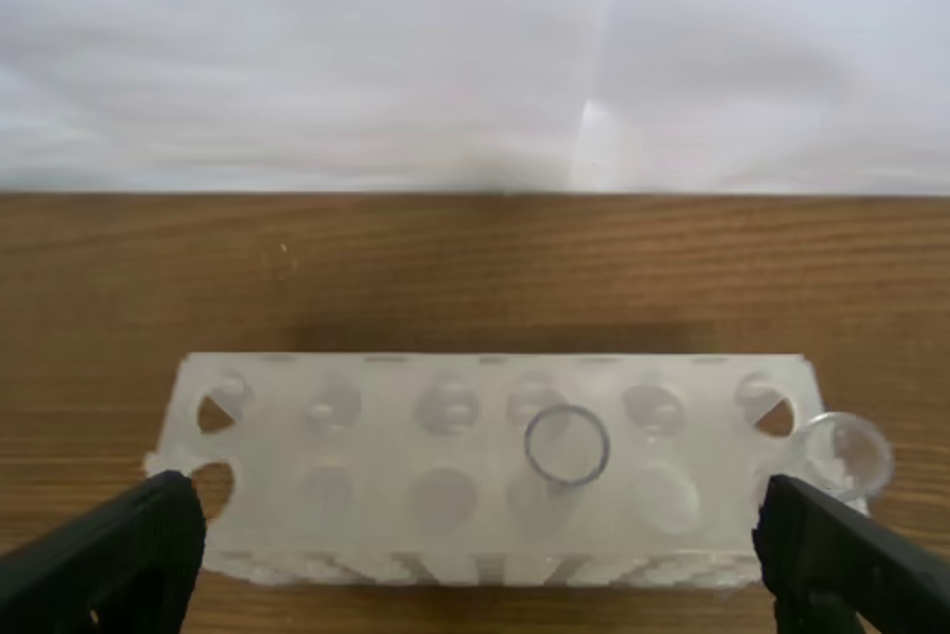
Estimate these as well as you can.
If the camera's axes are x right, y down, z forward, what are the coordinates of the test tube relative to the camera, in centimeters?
(2.3, 3.2, 15.8)

